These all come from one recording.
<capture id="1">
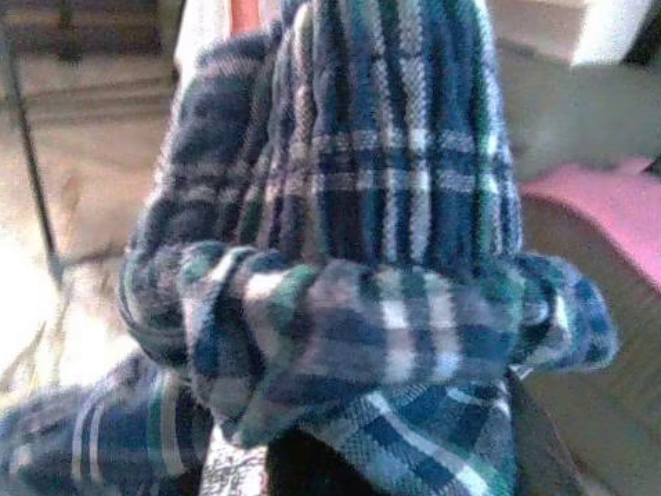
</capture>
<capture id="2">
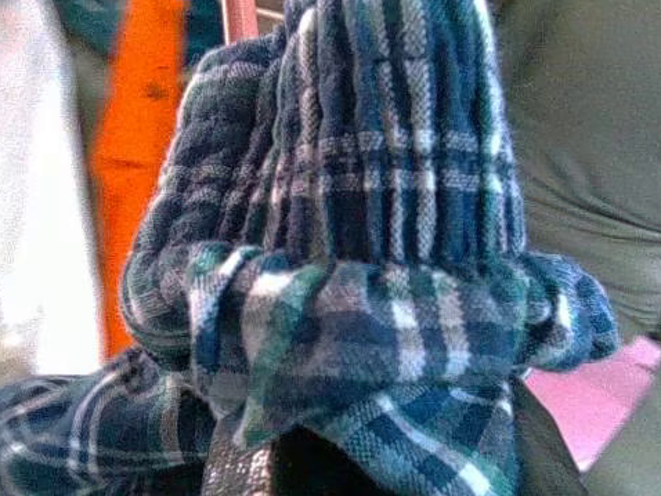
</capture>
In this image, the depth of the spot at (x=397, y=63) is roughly 6.6 cm.
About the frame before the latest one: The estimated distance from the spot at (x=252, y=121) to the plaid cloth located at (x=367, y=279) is 3.7 cm.
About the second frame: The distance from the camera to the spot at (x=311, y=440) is 6.0 cm.
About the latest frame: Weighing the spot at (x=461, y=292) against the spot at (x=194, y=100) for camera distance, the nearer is the spot at (x=461, y=292).
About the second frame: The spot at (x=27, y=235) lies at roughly 72.2 cm from the camera.
